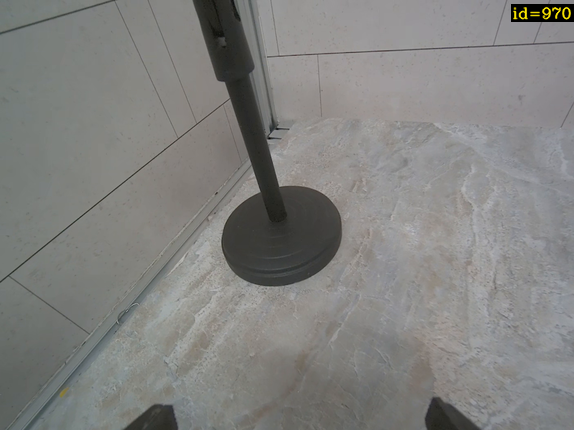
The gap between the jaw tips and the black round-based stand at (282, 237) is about 15.3 cm.
